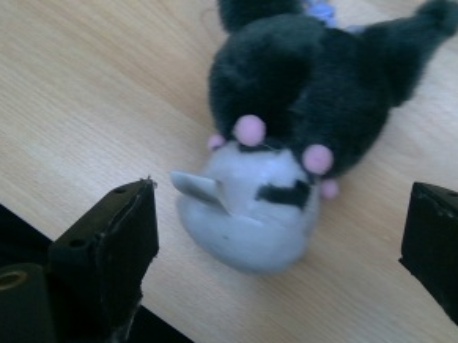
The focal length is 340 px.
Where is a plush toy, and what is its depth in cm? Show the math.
Location: (310, 81)
Endpoints: (220, 49), (366, 150)
Size in the image = √((366 - 220)² + (150 - 49)²) = 178 px
Real size ≈ 6.5 cm
Distance from the camera = focal length · real size / size in the image = 340 · 6.5 / 178 = 12.4 cm
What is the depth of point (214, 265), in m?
0.168
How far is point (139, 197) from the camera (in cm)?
8.8
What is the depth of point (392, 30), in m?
0.127
